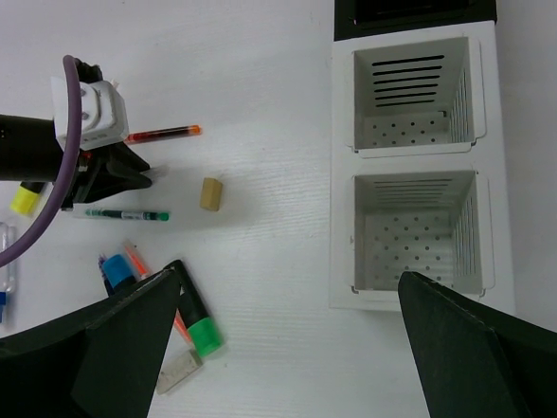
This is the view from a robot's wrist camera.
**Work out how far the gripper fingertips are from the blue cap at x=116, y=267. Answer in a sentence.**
The blue cap at x=116, y=267 sits 32.9 cm from the gripper's fingertips.

